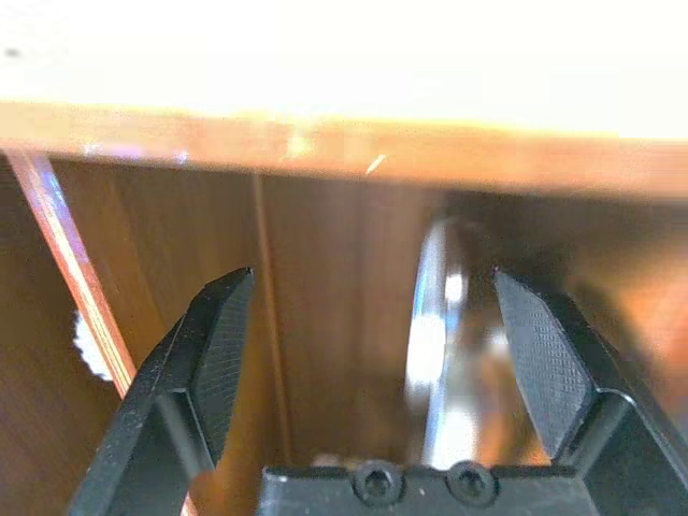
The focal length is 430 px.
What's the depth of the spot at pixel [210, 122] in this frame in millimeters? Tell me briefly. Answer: About 69 mm from the camera.
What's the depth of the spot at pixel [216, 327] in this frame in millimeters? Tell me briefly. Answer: About 85 mm from the camera.
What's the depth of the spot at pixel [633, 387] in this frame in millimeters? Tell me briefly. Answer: About 71 mm from the camera.
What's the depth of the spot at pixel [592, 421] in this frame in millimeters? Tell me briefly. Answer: About 74 mm from the camera.
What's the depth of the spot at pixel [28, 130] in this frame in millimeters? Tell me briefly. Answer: About 76 mm from the camera.
